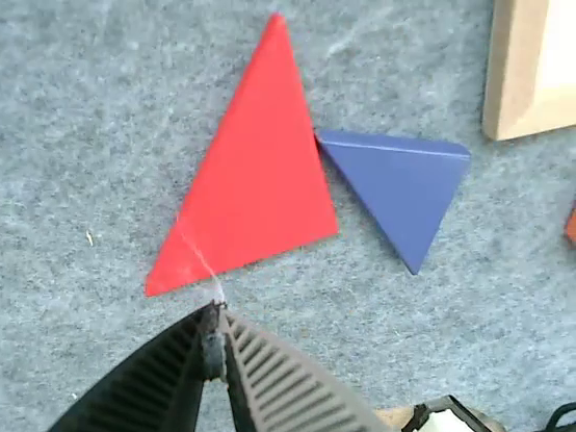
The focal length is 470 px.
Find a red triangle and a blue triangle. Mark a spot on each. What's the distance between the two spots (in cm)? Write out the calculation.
Red triangle: pixel (254, 187), depth ≈ 14.0 cm
Blue triangle: pixel (399, 187), depth ≈ 14.4 cm
Offset across the image ≈ 4.5 cm
Depth offset = 14.4 - 14.0 = 0.4 cm
Distance = sqrt(offset across the image^2 + depth offset^2) = sqrt(4.5^2 + 0.4^2) = 4.5 cm
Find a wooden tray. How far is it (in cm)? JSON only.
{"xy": [524, 73], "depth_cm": 12.7}
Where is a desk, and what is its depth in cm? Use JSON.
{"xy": [16, 156], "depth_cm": 13.6}
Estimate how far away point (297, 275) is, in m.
0.173
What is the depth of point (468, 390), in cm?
22.3
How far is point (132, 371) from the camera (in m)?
0.101
